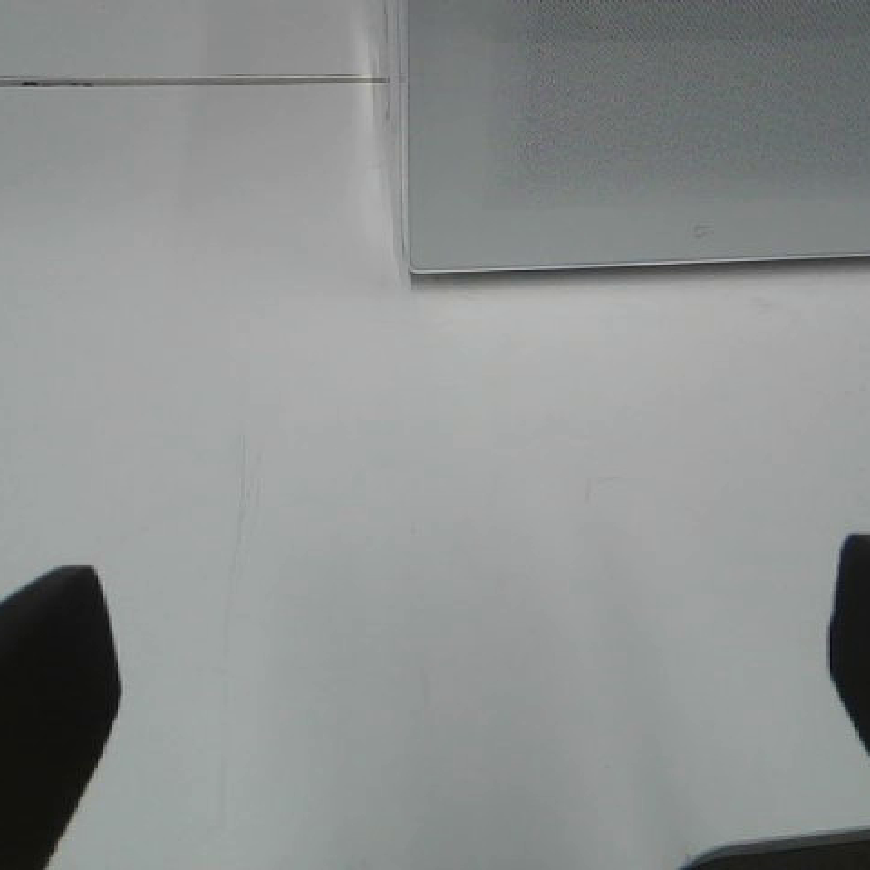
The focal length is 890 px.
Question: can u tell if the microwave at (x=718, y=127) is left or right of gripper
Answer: Right

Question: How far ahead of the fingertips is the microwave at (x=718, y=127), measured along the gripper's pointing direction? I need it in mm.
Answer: 386 mm

